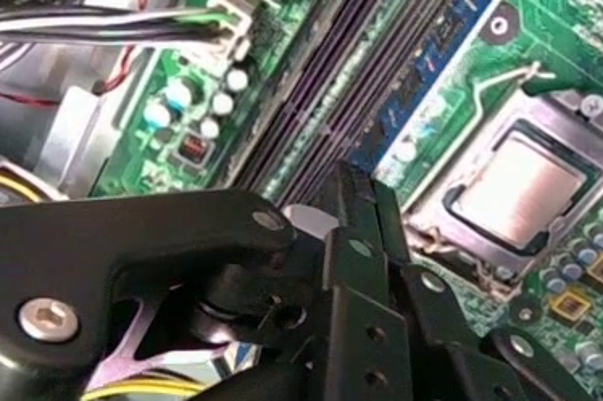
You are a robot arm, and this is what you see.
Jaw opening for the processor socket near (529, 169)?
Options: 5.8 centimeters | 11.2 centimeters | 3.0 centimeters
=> 5.8 centimeters
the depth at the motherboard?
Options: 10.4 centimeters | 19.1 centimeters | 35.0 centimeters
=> 19.1 centimeters
